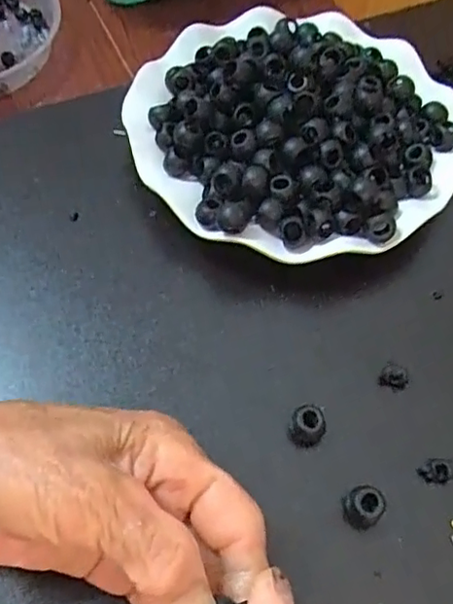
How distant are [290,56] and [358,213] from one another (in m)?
0.091

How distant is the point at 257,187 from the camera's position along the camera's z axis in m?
0.295

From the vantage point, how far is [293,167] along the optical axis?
0.300 meters

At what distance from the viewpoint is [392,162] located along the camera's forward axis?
311 millimetres

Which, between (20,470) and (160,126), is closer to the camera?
(20,470)

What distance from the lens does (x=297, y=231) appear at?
294mm

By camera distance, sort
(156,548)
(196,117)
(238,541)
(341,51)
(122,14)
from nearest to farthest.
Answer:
1. (156,548)
2. (238,541)
3. (196,117)
4. (341,51)
5. (122,14)

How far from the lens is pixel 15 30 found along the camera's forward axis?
0.674 m

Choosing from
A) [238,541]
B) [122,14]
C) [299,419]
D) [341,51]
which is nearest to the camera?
[238,541]

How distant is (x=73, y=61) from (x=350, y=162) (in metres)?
0.485

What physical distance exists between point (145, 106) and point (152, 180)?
4.5cm

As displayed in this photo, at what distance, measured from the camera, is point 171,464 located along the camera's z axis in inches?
8.48

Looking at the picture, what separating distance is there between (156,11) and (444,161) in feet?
1.808

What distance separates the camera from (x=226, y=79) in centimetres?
31.1

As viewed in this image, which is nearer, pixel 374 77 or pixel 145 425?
pixel 145 425

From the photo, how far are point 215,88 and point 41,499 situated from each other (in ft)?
0.717

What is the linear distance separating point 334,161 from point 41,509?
0.678ft

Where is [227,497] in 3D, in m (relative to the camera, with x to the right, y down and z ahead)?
(0.000, 0.068, 0.218)

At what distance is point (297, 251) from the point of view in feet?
0.972

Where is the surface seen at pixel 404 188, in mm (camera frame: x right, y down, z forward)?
(91, -58, 313)

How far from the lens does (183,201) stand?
314mm

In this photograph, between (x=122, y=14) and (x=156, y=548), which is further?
(x=122, y=14)

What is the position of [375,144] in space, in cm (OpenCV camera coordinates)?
(7.5, -7.9, 30.7)
